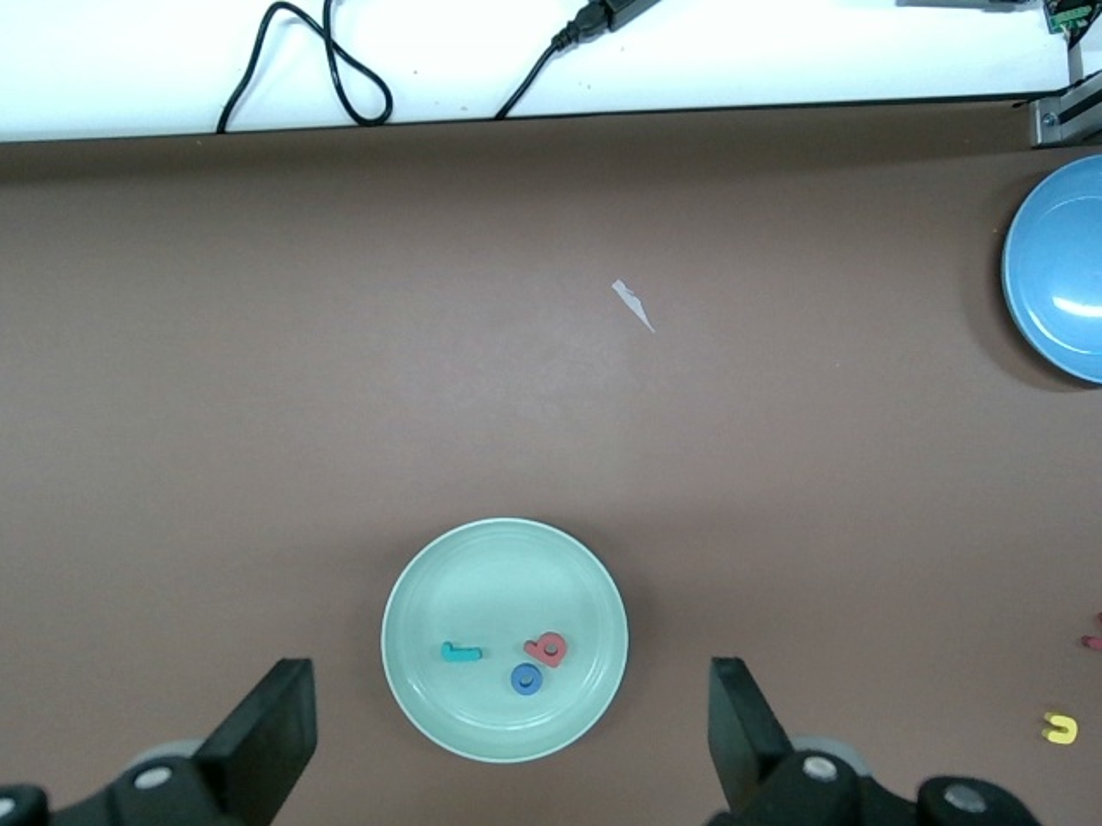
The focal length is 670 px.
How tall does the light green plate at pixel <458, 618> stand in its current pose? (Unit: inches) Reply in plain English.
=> I'd say 0.8 inches.
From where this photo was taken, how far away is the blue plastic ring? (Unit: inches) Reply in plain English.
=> Depth: 21.6 inches.
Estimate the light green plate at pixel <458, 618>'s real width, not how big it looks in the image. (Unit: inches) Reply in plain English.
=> Around 7.7 inches across.
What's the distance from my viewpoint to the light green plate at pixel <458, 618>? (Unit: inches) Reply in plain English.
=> Maybe 21.6 inches.
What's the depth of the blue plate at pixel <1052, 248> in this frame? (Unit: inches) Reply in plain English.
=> Maybe 22.6 inches.
